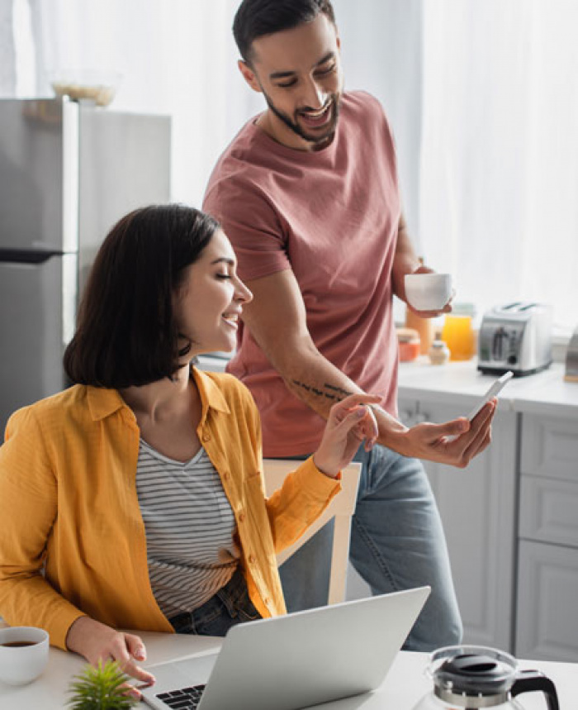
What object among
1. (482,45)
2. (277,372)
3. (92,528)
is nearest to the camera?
(92,528)

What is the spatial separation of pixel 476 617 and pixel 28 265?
1.63 meters

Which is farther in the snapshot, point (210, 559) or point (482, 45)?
point (482, 45)

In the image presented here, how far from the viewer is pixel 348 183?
1967mm

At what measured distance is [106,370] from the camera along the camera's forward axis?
1.52m

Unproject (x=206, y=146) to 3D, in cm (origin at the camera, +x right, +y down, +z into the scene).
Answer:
(-29, -72, 361)

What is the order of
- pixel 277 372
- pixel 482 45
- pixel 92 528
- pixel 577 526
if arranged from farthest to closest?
pixel 482 45, pixel 577 526, pixel 277 372, pixel 92 528

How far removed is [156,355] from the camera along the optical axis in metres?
1.52

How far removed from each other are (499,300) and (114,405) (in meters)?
1.92

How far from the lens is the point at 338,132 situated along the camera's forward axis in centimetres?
201

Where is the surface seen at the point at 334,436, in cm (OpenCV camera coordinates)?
(7, 12, 154)

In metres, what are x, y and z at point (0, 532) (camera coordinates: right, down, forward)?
(-0.39, 0.24, 1.40)

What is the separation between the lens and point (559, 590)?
2.58m

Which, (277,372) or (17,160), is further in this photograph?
(17,160)

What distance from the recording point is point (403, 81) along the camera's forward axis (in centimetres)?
320

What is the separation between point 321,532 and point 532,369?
1185mm

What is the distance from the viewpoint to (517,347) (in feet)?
9.14

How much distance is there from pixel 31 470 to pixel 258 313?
55 cm

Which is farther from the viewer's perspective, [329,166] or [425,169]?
[425,169]

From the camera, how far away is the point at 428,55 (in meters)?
3.16

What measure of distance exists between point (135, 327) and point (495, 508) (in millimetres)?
1421

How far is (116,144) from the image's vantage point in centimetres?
317

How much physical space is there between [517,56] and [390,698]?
7.48 feet
